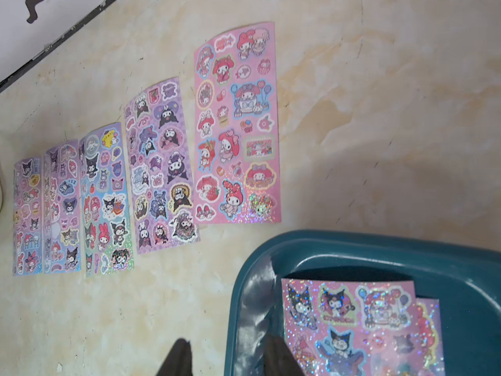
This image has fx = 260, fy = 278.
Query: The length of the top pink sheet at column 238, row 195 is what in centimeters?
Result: 17.2
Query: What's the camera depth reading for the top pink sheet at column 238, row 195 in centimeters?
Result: 23.8
